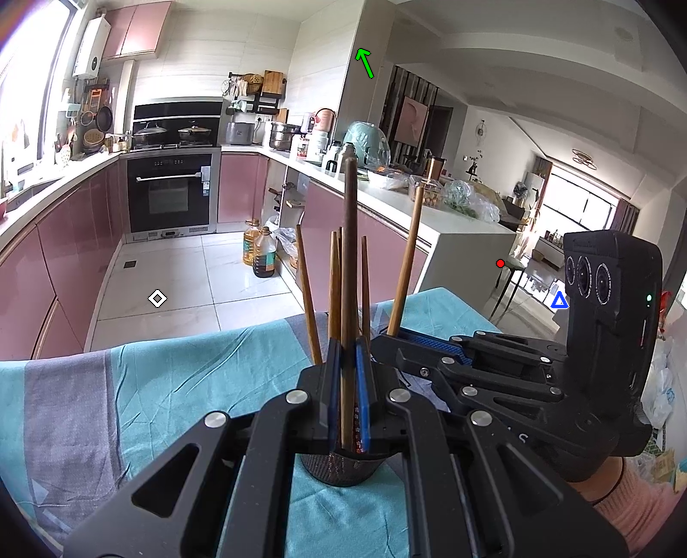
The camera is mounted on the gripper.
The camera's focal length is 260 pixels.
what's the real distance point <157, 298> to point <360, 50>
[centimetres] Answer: 204.6 cm.
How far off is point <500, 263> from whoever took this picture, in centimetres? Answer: 105.6 cm.
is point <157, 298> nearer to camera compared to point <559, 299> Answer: Yep.
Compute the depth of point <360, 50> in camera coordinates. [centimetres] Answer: 126.8 cm.
